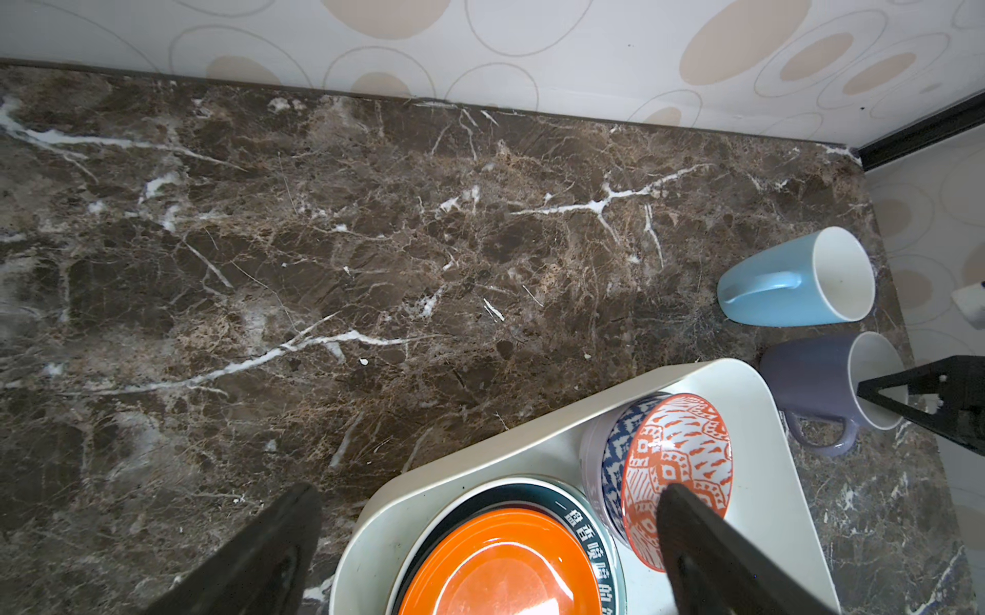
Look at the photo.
Check: the red-patterned bowl at (677, 452) lies to the left of the end effector? Answer in JSON.

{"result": false}

Check: the orange plate at (500, 564) lies to the left of the end effector? Answer in JSON.

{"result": false}

Given the gripper's current pointing direction, how far ahead of the fingertips is the red-patterned bowl at (677, 452)? Use centimetres. Answer in JSON.

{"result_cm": 15.0}

How far away does the orange plate at (500, 564) sit from the point where this was shot? Use centimetres. Answer in JSON.

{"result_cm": 24.4}

